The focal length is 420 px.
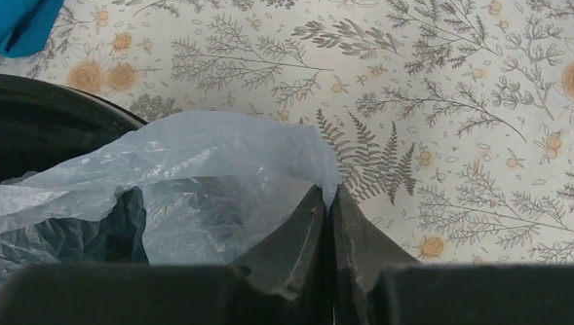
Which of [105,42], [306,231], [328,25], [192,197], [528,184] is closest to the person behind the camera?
[306,231]

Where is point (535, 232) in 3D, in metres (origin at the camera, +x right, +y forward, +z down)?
(0.222, 0.358, 0.063)

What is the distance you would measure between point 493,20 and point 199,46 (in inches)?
11.54

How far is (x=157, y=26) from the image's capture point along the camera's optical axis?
17.63 inches

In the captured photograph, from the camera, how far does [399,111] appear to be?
391 millimetres

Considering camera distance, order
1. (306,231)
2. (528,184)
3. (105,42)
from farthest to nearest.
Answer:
(105,42) → (528,184) → (306,231)

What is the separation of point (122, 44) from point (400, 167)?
0.31 m

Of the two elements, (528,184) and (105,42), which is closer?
(528,184)

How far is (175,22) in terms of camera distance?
1.458ft

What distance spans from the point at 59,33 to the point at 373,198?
1.233ft

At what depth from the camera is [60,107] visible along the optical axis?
15.6 centimetres

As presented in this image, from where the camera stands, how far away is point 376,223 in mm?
387

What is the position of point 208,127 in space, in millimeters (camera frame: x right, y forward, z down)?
(-27, 149, -12)

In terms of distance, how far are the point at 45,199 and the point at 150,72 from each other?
318 millimetres

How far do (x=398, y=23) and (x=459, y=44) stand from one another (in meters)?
0.06

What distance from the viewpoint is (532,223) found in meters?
0.36

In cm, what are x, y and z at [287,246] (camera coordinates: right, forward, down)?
(0.0, 9.0, 1.8)

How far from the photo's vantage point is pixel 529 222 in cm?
36.0

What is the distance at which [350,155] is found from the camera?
0.40m

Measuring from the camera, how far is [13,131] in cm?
17.8

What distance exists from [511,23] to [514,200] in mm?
169

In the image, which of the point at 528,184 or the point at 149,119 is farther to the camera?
the point at 149,119
